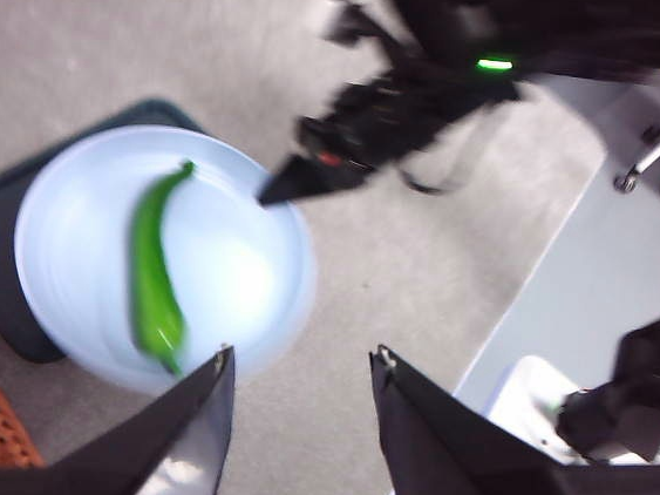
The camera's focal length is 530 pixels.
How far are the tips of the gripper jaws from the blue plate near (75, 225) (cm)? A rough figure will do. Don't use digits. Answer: Twenty-five centimetres.
